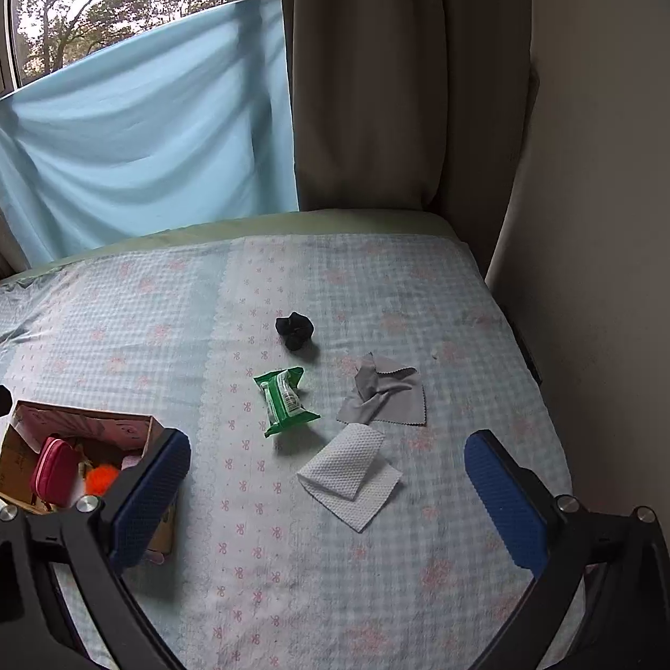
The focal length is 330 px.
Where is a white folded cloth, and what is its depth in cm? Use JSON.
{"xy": [351, 474], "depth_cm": 39.0}
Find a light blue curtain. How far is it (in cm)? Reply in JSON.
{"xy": [136, 151], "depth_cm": 78.8}
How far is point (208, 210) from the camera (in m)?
1.01
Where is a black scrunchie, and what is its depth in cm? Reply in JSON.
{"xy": [294, 329], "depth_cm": 51.1}
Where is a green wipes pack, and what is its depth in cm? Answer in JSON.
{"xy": [285, 399], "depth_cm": 42.5}
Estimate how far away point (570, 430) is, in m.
0.53
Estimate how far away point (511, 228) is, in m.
0.72
